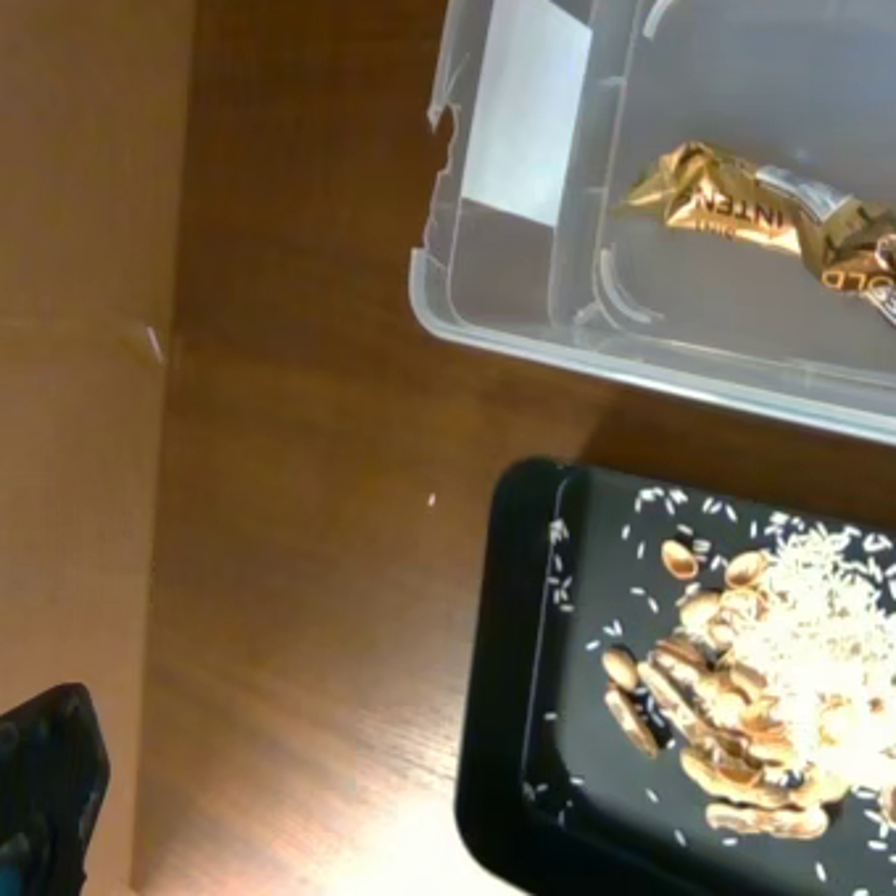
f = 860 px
Q1. I need to center on the gold wrapper near x=776, y=212. Shift left or right?
A1. right

Q2. how far ahead along the gripper direction is the shallow black tray near x=525, y=636
Use centimeters.
A2. 24.3

Q3. Please estimate how far the gold wrapper near x=776, y=212 lies ahead of the gripper tips along its pointing axis. Use centimeters.
A3. 23.9

